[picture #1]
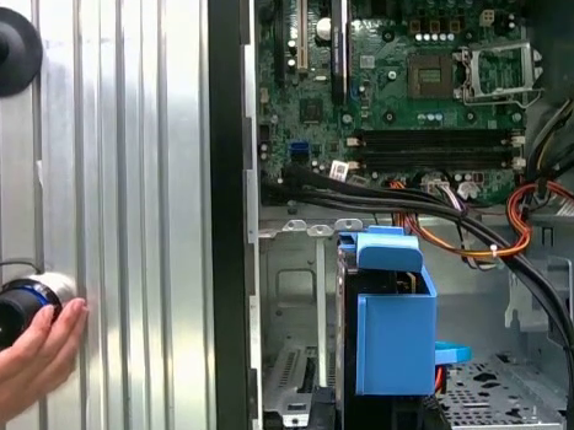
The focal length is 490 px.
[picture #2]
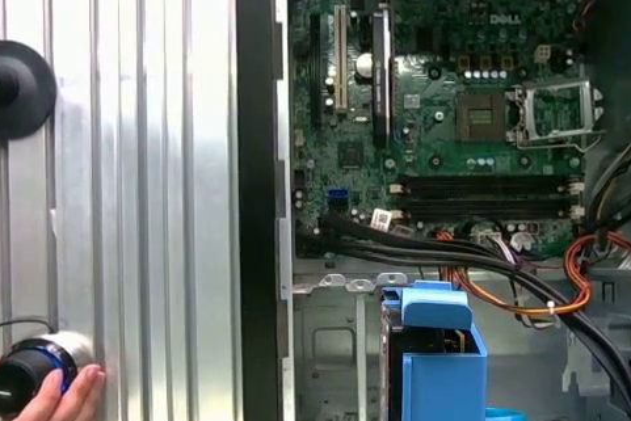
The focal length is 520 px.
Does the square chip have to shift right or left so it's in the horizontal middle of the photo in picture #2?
left
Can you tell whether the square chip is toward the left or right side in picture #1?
right
